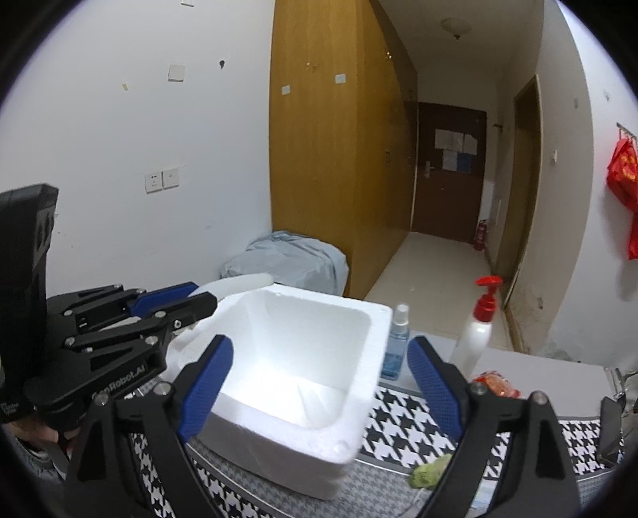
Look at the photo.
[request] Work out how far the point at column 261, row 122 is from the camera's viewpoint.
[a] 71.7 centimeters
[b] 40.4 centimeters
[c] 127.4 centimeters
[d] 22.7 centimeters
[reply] c
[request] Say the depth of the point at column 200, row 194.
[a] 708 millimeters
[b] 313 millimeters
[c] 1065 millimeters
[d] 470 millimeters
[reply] c
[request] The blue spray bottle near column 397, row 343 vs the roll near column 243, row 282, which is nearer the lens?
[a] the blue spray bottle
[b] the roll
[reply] b
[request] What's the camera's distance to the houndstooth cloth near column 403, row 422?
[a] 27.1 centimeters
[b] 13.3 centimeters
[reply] a
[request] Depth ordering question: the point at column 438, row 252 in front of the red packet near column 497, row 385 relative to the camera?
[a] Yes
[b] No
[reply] b
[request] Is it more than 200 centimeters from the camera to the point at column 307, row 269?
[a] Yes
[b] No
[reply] b
